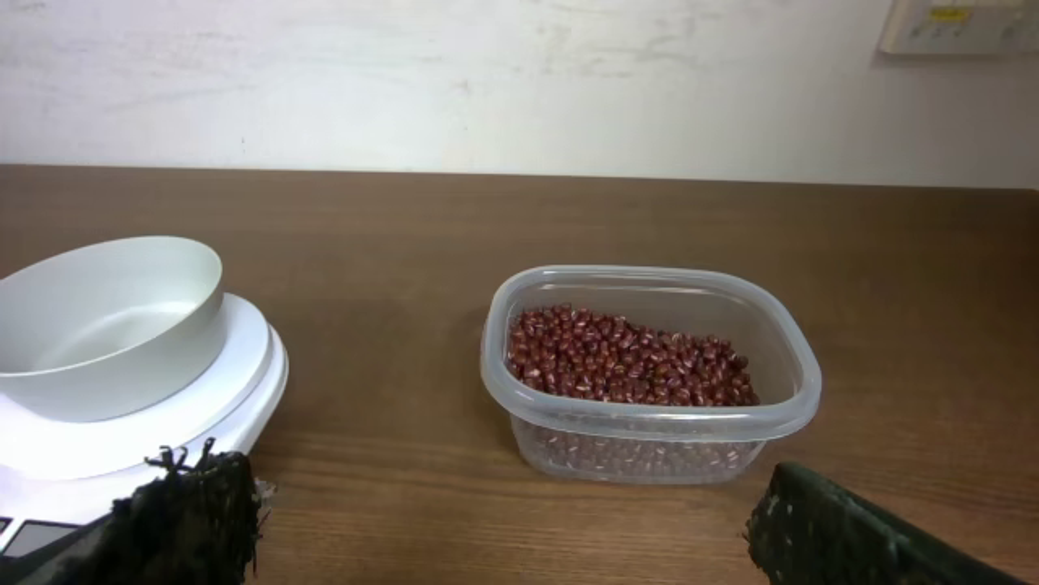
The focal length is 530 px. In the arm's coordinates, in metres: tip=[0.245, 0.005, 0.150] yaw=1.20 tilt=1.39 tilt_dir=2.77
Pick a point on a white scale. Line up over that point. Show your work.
White scale: pixel (73, 468)
Spot straight below the gripper: below the image
Error right in the image ≈ -0.212 m
Error up in the image ≈ 0.098 m
Image right, in the arm's axes = (cos(yaw), sin(yaw)) = (cos(1.20), sin(1.20)) = (0.362, 0.932)
Image up, in the arm's axes = (-sin(yaw), cos(yaw)) = (-0.932, 0.362)
Move = error right × image right + error up × image up = -0.212 × (0.362, 0.932) + 0.098 × (-0.932, 0.362) = (-0.168, -0.162) m
New position = tip + move = (0.245, 0.005) + (-0.168, -0.162) = (0.077, -0.157) m
Distance to move = √((-0.168)² + (-0.162)²) = 0.233 m
Already lined up (within 0.02 m)? 0.233 ≥ 0.02, so no
